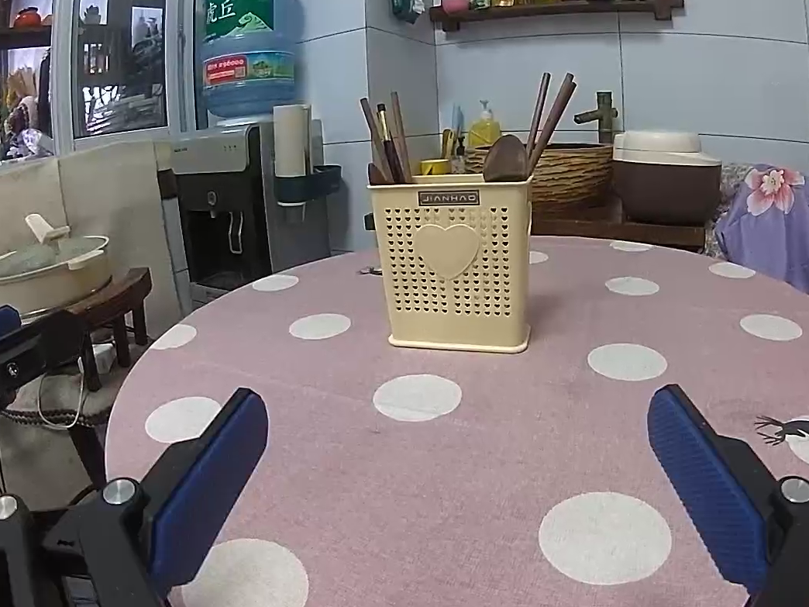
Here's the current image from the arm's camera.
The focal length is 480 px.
Fingers open to 100 millimetres. Is the cream perforated utensil holder @ [454, 235] too wide for them? -> yep
Going from the cream perforated utensil holder @ [454, 235] to the wooden spoon @ [505, 161], what are the camera-frame left/right, up/down and forward/back distances? Report lengths in mm. No need to be exact. -> right by 42 millimetres, up by 59 millimetres, back by 25 millimetres
